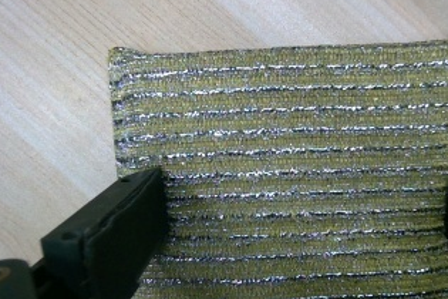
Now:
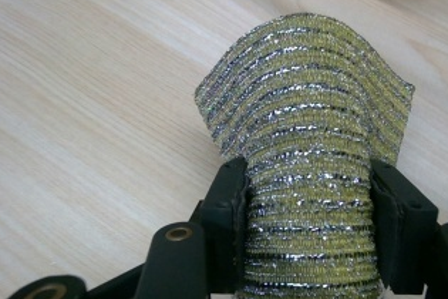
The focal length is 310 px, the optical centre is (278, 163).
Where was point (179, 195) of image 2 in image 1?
[82, 111]
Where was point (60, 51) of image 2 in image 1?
out of view
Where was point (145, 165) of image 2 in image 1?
[41, 64]
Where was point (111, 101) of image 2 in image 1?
out of view
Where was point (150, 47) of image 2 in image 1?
out of view
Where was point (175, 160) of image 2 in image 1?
[82, 62]
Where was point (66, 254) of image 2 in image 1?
out of view
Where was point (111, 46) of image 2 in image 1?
out of view
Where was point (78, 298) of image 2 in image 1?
on the gripper
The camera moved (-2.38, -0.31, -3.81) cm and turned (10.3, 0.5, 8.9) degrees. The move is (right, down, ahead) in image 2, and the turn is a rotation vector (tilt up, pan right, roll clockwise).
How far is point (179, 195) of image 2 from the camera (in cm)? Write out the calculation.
Same point in image 1: (82, 111)
Lens distortion: small
Without the rotation = (82, 111) rotated by (-10.3, -0.5, -8.9) degrees = (78, 198)
Parallax in x = 78 − 179 = -101 px
Pixels from centre = 78 − 278 = -200 px
Depth = (focal length × move right − pixels from centre × move ahead) / parallax = (310 × (-2.38) − (-200) × (-3.81)) / (-101) = (-737.8 − 762) / (-101) = -1499.8 / (-101) = 14.8 cm
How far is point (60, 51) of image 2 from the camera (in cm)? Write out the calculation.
Same point in image 1: out of view, so can't triangulate
Estimated depth ≈ 16.2 cm
